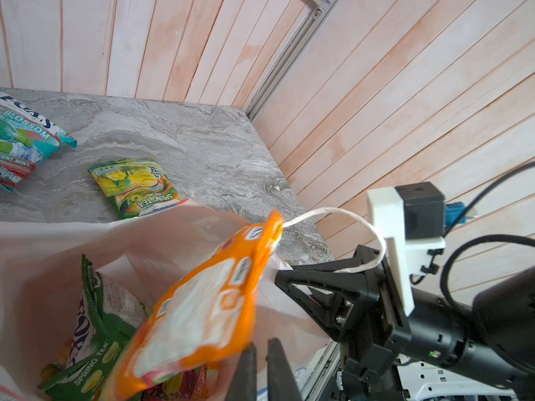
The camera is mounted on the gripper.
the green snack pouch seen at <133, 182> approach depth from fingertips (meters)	0.357
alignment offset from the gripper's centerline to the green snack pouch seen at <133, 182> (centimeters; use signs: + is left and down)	[23.0, 5.2]
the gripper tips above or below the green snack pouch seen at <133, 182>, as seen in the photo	below
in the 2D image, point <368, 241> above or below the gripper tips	above
